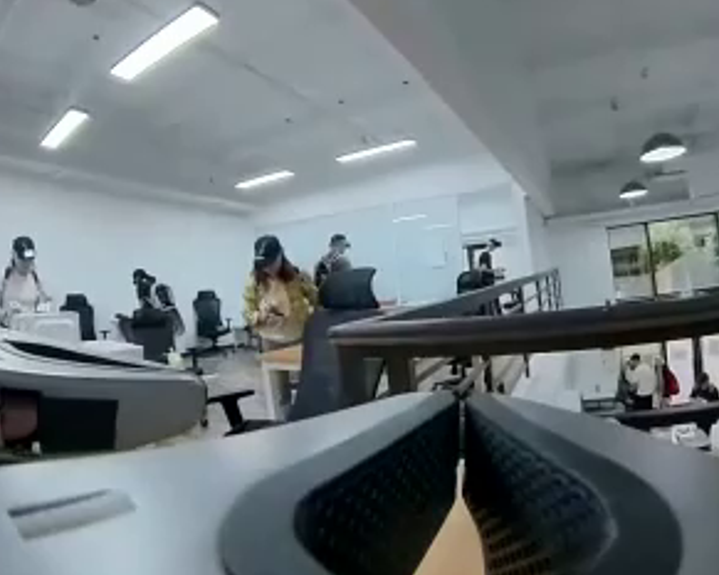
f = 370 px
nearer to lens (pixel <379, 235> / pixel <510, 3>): Pixel <510, 3>
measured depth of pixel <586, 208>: 5.58 m
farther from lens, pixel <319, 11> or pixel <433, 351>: Pixel <319, 11>
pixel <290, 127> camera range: 6.01 m
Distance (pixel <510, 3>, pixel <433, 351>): 3.71 m
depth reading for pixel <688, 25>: 2.45 m
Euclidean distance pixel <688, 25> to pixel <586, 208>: 3.53 m
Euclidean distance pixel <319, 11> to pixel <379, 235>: 3.75 m
